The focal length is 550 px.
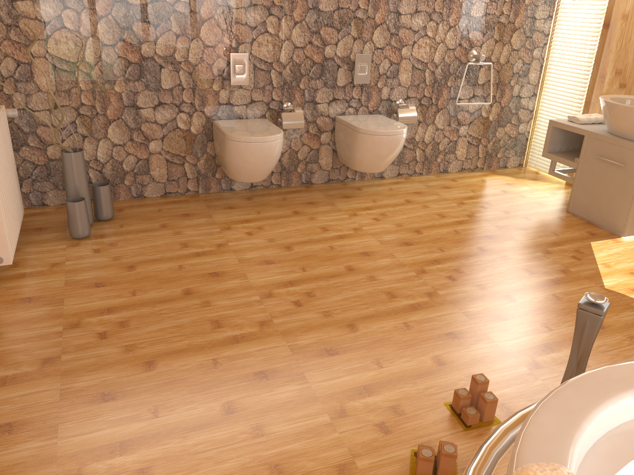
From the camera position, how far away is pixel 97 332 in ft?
7.31

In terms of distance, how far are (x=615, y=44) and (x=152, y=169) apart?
10.8 ft

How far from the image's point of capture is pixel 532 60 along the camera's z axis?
437 centimetres

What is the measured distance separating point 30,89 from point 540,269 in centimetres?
303

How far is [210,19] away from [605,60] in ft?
9.12

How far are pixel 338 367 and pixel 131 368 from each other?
77 centimetres

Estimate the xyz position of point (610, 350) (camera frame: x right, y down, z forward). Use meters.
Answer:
(1.21, 0.47, 2.27)

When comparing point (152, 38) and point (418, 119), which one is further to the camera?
point (418, 119)

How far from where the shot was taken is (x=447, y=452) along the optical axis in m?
1.55

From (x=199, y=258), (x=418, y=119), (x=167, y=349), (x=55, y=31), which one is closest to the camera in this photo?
(x=167, y=349)

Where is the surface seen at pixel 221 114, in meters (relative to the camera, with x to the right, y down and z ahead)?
(-0.63, -0.81, 3.62)

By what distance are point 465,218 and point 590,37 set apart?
5.84 feet

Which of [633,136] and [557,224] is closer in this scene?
[633,136]

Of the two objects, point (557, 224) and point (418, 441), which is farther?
point (557, 224)

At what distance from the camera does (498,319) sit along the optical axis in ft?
8.05

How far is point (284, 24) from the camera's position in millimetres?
3541

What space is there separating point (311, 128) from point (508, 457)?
270 cm

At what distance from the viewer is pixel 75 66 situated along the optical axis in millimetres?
3194

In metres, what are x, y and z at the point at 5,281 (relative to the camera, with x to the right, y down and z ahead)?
(-1.46, 0.20, 2.58)

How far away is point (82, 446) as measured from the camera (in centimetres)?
167

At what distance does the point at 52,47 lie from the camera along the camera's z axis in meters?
3.12

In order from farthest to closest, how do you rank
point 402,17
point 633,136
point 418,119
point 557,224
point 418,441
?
1. point 418,119
2. point 402,17
3. point 557,224
4. point 633,136
5. point 418,441

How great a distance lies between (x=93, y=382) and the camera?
1945mm
